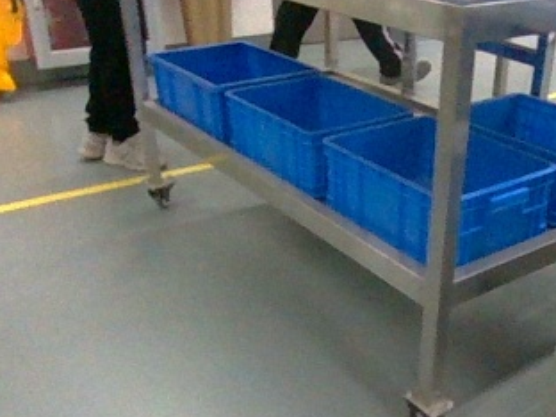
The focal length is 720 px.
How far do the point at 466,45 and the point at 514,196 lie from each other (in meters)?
0.39

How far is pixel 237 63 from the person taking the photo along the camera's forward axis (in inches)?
99.54

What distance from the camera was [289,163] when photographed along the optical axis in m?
1.79

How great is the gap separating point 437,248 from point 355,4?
0.47 meters

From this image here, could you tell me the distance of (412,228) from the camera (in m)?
1.43

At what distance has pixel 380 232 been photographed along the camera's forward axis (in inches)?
60.25

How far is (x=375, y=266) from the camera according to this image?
1.50 meters

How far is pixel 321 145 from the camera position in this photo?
169.0cm

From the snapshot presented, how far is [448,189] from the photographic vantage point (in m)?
1.25

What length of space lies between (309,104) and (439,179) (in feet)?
3.26

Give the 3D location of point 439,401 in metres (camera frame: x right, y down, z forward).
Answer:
(0.337, 0.407, 1.450)

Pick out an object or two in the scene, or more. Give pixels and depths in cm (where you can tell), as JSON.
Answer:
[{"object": "wheeled shelf", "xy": [444, 141], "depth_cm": 121.7}, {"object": "grey floor", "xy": [32, 391]}]

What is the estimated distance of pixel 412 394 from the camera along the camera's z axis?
1.48 meters

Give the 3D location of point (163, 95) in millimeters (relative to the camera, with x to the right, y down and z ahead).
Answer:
(-353, -347, 2395)
